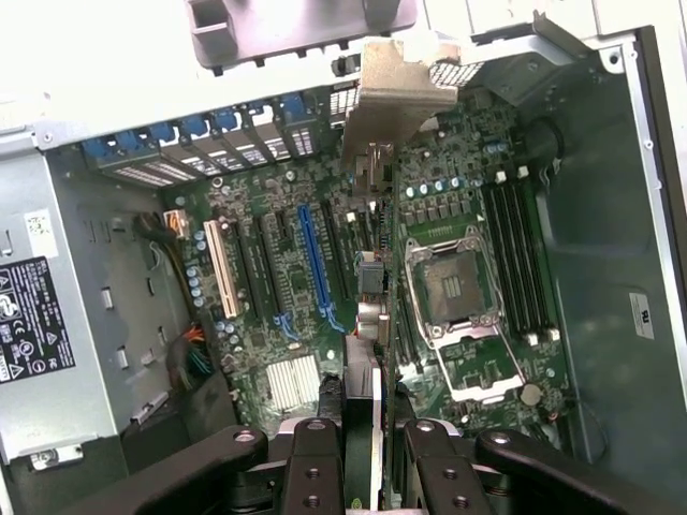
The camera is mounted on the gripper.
Input: I'm wondering how far the open socket at (451, 284) is from the point at (93, 368). I need it in meters. Number only.
Output: 0.282
Input: Tell me the distance from the camera to the open socket at (451, 284). I need it in meters. Number only.
Output: 0.382
Input: Which is nearer in depth, the point at (93, 368) or the point at (172, 184)?
Output: point at (93, 368)
Input: Does the point at (179, 290) or the point at (49, 287) sit farther from the camera?
Output: point at (179, 290)
Input: So how far is the point at (172, 184) from the point at (177, 121), in meters? Number only.
Output: 0.113
Input: If you measured straight from the point at (179, 290) to the point at (79, 348) with a ruler, what would you get, in meters? Number only.
Output: 0.140
Input: What's the distance to the point at (177, 121) from the camera position, in meters? Number only.
Output: 0.260
